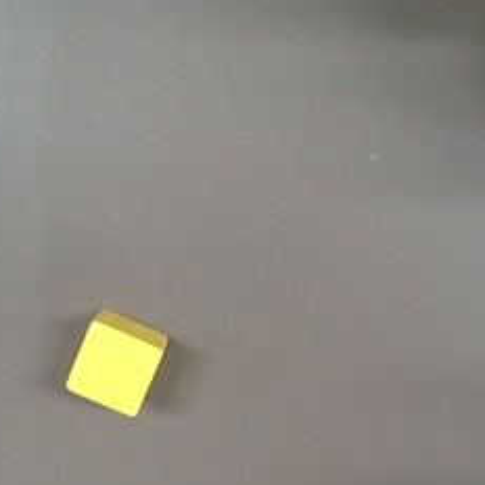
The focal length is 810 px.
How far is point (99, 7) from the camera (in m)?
0.517
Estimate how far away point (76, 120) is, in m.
0.533
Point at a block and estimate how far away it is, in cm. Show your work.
Position in the image: (116, 362)
Edges: (100, 403), (135, 320)
Size in pixels = √((135 − 100)² + (403 − 320)²) = 90 px
Physical size ≈ 5.9 cm
Depth = focal length × physical size ÷ size in pixels = 810 × 5.9 ÷ 90 = 53.1 cm
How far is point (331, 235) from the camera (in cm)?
54.3
